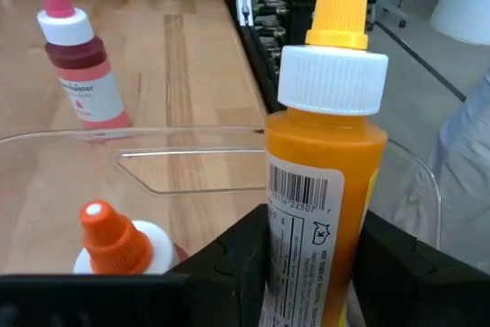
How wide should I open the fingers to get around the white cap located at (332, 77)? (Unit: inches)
0.6 inches.
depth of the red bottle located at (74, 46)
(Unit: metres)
0.193 metres.
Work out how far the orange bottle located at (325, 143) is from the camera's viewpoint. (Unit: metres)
0.069 metres.
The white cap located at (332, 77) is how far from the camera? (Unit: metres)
0.069 metres.
